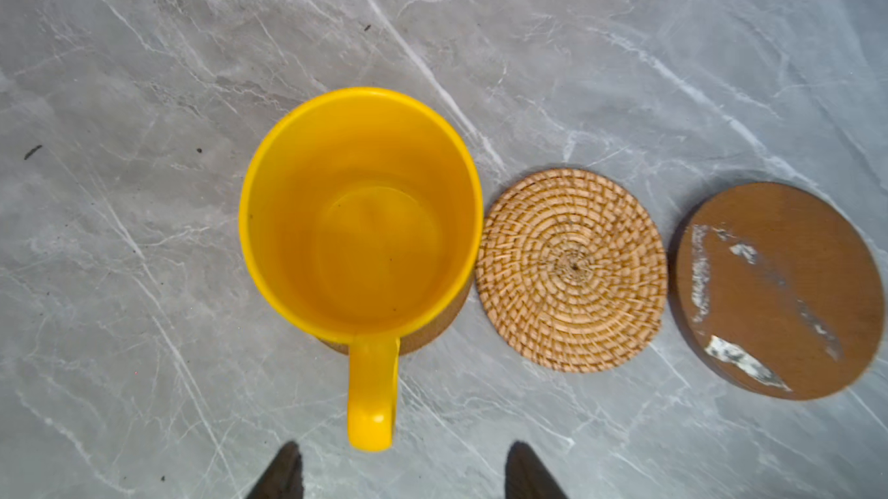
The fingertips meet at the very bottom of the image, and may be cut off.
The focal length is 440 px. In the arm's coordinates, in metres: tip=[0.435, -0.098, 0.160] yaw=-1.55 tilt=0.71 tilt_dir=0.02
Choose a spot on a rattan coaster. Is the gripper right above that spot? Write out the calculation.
Rattan coaster: at (571, 270)
Where the gripper would land: (400, 424)
Gap right in the image ≈ 0.095 m
Gap up in the image ≈ 0.061 m
Image right, in the arm's axes = (cos(yaw), sin(yaw)) = (cos(-1.55), sin(-1.55)) = (0.021, -1.000)
Image up, in the arm's axes = (-sin(yaw), cos(yaw)) = (1.000, 0.021)
Move = gap right * image right + gap up * image up = 0.095 * (0.021, -1.000) + 0.061 * (1.000, 0.021) = (0.063, -0.094) m
Target = tip + move = (0.435, -0.098) + (0.063, -0.094) = (0.498, -0.192) m
Length of the move = sqrt(0.063^2 + (-0.094)^2) = 0.113 m
Lined up (within 0.02 m)? 0.113 >= 0.02, so no
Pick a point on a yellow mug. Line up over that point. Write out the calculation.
Yellow mug: at (360, 215)
Where the gripper would land: (400, 424)
Gap right in the image ≈ -0.021 m
Gap up in the image ≈ 0.088 m
Image right, in the arm's axes = (cos(yaw), sin(yaw)) = (cos(-1.55), sin(-1.55)) = (0.021, -1.000)
Image up, in the arm's axes = (-sin(yaw), cos(yaw)) = (1.000, 0.021)
Move = gap right * image right + gap up * image up = -0.021 * (0.021, -1.000) + 0.088 * (1.000, 0.021) = (0.088, 0.023) m
Target = tip + move = (0.435, -0.098) + (0.088, 0.023) = (0.523, -0.075) m
Length of the move = sqrt(0.088^2 + 0.023^2) = 0.091 m
Lined up to begin with (within 0.02 m)? 0.091 >= 0.02, so no
